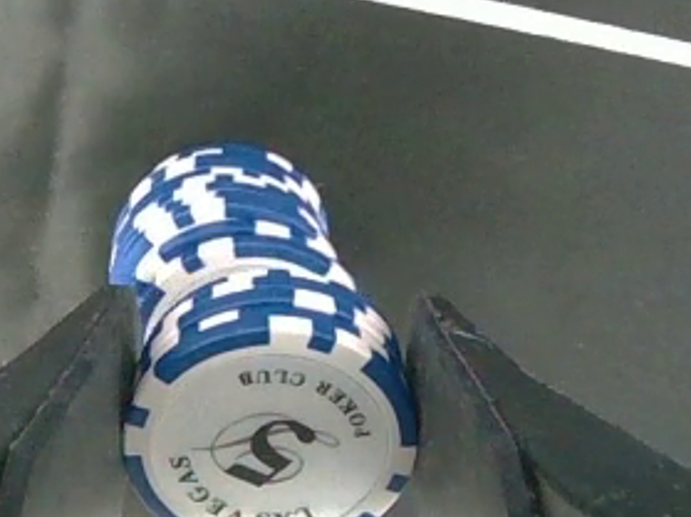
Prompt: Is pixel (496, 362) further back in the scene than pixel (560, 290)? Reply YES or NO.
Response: NO.

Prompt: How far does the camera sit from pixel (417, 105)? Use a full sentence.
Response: Seen from the camera, pixel (417, 105) lies at a depth of 18.2 cm.

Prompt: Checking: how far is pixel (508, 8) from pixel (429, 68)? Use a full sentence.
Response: A straight line from pixel (508, 8) to pixel (429, 68) would be 1.8 cm long.

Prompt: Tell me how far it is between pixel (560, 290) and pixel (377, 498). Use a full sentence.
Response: A string stretched from pixel (560, 290) to pixel (377, 498) would measure 8.5 cm.

